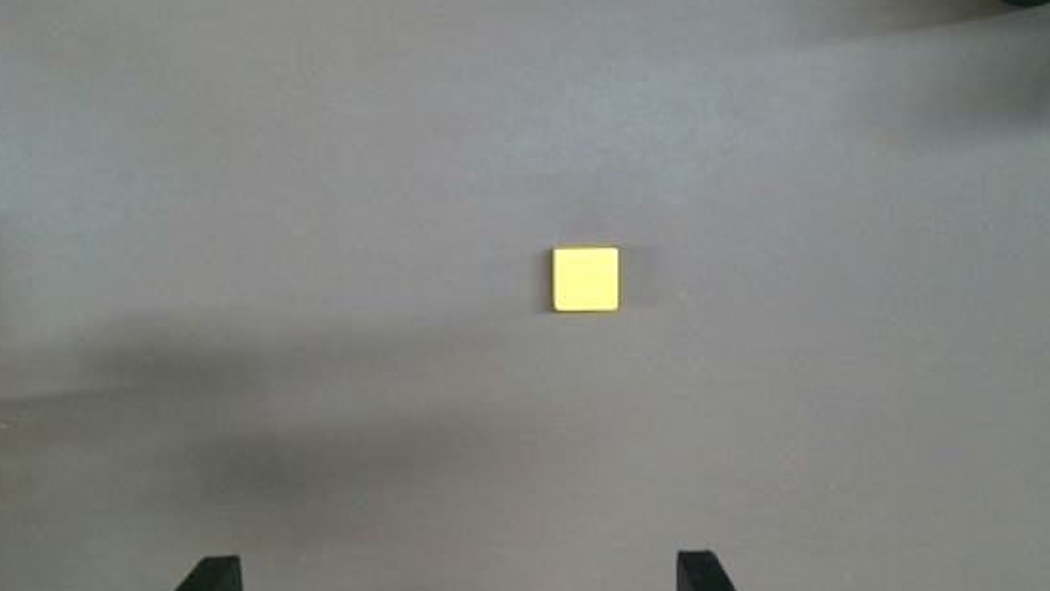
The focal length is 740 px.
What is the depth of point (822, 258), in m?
0.63
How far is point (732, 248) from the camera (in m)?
0.63
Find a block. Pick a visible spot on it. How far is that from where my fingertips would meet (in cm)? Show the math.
Where the fingertips would meet: pixel (461, 567), depth ≈ 16.4 cm
Block: pixel (587, 277), depth ≈ 60.5 cm
Ahead = object depth - fingertip depth = 60.5 - 16.4 = 44.1 cm
Right of the fingertips ≈ 7.5 cm
Down from the fingertips ≈ -7.7 cm
Total distance = √(ahead² + right² + down²) = √(44.1² + 7.5² + (-7.7)²) = 45.4 cm
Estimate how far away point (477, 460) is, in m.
0.66
